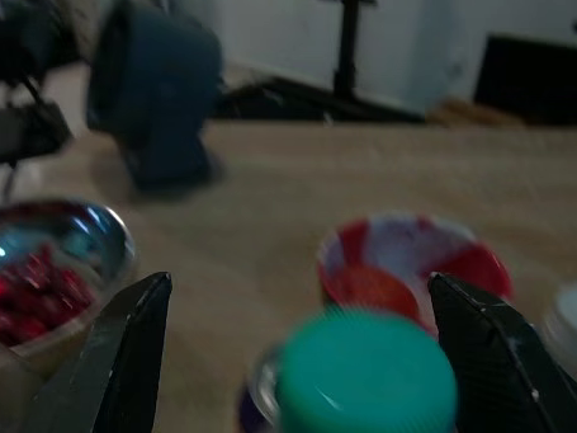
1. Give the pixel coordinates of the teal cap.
column 365, row 400
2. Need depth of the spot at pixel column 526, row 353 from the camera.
roughly 3.0 inches
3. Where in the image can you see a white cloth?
no white cloth in view
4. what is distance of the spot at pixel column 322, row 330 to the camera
roughly 3.6 inches
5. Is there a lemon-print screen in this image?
nope
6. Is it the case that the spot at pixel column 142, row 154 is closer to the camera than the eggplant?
no eggplant in this image
